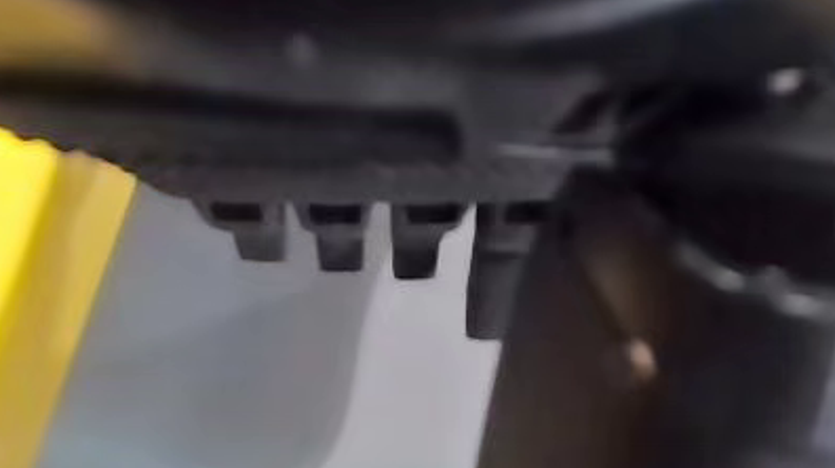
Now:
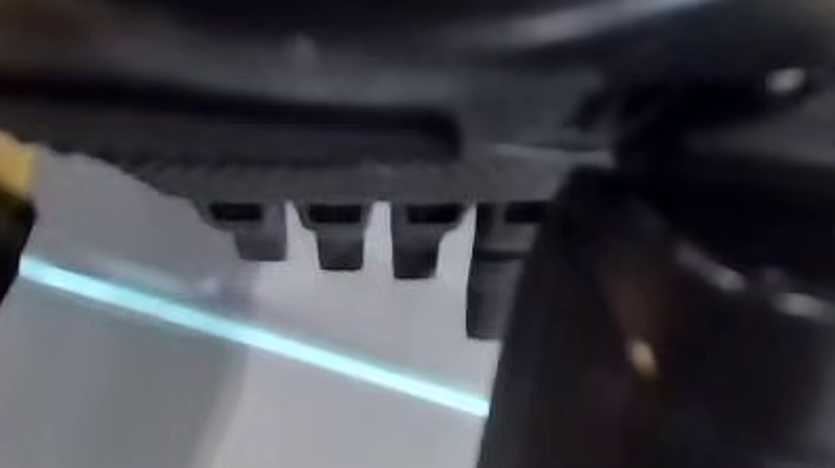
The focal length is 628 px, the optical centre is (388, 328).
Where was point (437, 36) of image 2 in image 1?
on the gripper
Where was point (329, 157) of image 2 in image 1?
on the gripper
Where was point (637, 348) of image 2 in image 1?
on the gripper
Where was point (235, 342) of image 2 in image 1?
out of view
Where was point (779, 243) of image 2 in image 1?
on the gripper
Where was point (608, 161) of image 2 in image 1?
on the gripper
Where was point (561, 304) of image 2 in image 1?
on the gripper
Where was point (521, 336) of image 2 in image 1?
on the gripper
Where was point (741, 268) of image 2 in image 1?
on the gripper
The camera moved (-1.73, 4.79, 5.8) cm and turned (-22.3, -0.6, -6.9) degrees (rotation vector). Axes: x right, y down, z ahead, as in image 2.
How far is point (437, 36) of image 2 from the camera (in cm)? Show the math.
In image 1: it moves with the camera, so can't triangulate
Estimated depth ≈ 4.8 cm
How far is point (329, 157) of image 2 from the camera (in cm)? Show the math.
In image 1: it moves with the camera, so can't triangulate
Estimated depth ≈ 6.2 cm
